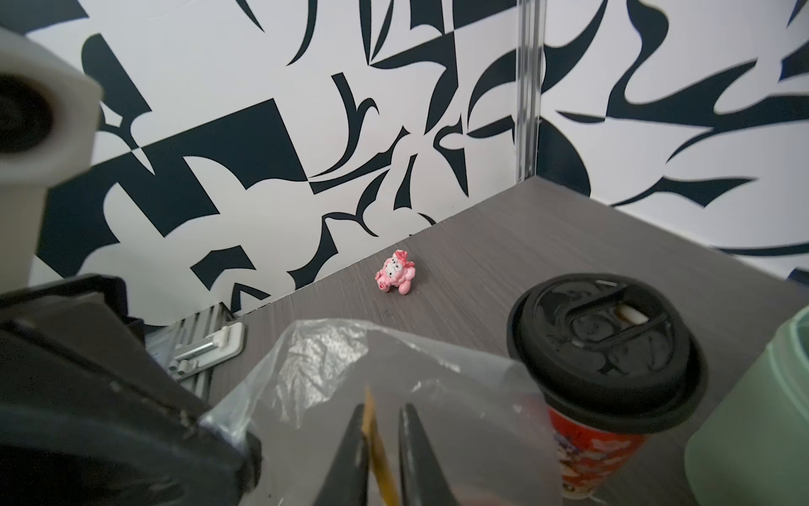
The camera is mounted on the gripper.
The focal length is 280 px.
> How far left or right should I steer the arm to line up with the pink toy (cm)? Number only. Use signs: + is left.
-0.9
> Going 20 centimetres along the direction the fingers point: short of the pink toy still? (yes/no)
yes
